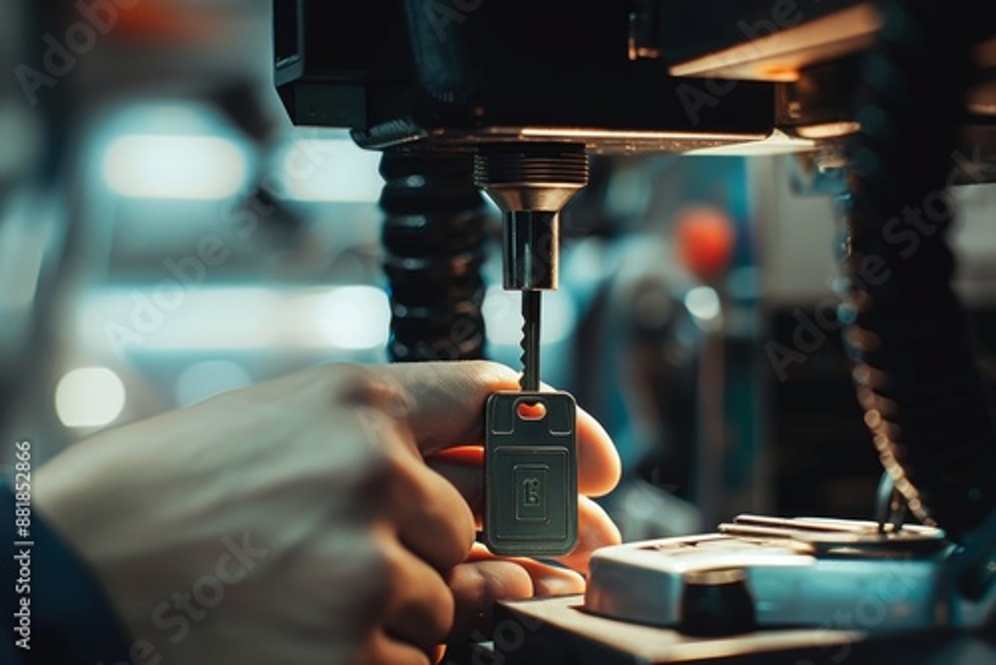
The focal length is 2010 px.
### Measure the black key fob at (530, 474) for me, longest side. A rough figure will do. Don't use digits.
Four centimetres.

### Estimate how far from the lens the black key fob at (530, 474) is. A rough figure will do. Don't use digits.
Fifty-five centimetres.

